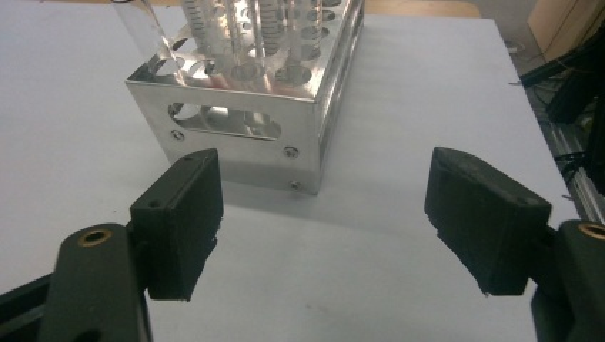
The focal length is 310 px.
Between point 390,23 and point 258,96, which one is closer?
point 258,96

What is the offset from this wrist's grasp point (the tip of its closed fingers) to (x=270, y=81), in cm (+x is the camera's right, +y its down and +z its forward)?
(-2.5, -5.1, 4.1)

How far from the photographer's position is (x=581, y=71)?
1125 millimetres

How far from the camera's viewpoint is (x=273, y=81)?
153 mm

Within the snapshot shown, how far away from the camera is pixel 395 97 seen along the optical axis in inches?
10.30

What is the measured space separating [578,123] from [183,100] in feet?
5.412

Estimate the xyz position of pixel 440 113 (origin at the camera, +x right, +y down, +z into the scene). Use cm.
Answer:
(11.0, -4.6, 24.6)

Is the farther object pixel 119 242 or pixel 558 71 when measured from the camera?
pixel 558 71

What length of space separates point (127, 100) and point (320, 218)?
21.0cm

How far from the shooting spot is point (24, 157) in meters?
0.233

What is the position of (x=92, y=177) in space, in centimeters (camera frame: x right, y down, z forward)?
(-14.7, 0.5, 21.6)

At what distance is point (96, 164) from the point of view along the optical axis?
224 mm

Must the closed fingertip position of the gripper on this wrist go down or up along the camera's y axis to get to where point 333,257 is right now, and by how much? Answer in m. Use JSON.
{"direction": "down", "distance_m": 0.041}

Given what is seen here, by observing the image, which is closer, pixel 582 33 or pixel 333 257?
pixel 333 257

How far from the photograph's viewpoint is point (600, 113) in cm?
103.5

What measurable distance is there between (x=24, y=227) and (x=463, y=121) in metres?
0.309

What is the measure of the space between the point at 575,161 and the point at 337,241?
132.2 centimetres

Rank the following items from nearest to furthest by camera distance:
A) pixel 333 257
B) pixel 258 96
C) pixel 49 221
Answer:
pixel 258 96 → pixel 333 257 → pixel 49 221

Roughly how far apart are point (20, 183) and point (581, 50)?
1549mm

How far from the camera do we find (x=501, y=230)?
0.236 feet

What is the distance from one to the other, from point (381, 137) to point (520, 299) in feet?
0.420

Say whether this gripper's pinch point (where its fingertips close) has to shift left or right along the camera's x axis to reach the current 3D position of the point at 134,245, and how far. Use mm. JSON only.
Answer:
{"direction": "left", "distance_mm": 47}

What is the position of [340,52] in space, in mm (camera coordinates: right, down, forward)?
(26, -80, 207)

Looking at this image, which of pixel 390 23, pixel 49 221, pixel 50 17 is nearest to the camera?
pixel 49 221

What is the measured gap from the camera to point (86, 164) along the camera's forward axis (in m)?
0.225

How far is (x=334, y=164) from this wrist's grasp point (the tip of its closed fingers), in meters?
0.103

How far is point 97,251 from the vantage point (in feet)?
0.203
